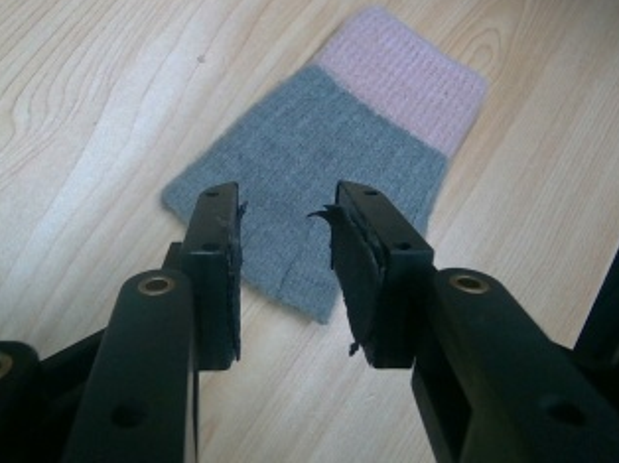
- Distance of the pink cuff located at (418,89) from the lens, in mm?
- The camera is 227 mm from the pink cuff located at (418,89).
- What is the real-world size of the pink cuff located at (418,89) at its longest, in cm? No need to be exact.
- 9 cm or so.
